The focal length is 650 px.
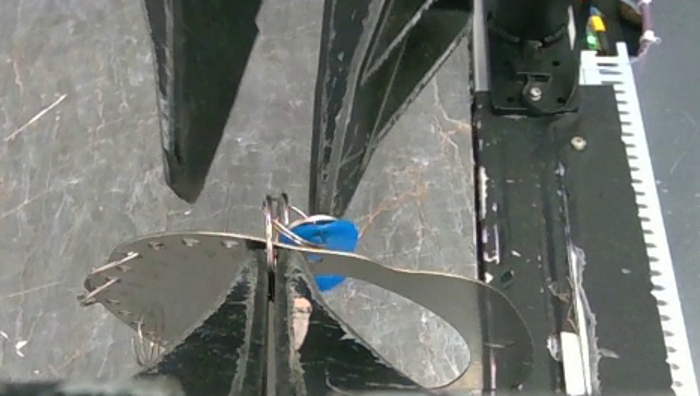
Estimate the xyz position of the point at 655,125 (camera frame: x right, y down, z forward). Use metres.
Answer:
(0.240, -0.058, 0.541)

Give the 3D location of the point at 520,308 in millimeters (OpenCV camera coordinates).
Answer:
(116, 76, 466)

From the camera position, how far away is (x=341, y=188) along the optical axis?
0.163m

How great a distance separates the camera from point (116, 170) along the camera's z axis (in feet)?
1.756

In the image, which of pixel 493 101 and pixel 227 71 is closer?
pixel 227 71

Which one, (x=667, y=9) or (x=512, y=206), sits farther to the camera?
(x=667, y=9)

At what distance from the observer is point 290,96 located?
0.571m

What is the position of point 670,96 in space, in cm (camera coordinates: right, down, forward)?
(25.8, -8.3, 55.4)

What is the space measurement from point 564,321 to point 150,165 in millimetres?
341

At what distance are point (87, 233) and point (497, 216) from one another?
0.321 metres

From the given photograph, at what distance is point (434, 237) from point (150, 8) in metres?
0.363

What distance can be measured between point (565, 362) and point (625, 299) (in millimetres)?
63

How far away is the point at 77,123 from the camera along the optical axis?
1.846ft

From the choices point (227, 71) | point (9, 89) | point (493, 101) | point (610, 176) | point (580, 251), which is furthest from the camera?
point (9, 89)

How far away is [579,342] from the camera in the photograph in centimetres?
45.2

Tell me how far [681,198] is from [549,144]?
10.0 centimetres

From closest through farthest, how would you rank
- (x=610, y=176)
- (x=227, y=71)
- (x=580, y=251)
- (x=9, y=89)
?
(x=227, y=71), (x=580, y=251), (x=610, y=176), (x=9, y=89)

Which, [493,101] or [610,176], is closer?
[610,176]

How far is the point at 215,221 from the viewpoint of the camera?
507 millimetres

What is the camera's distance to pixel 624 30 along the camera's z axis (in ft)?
1.949

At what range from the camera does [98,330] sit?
18.22 inches

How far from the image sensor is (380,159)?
21.01 inches

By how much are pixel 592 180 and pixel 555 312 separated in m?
0.114
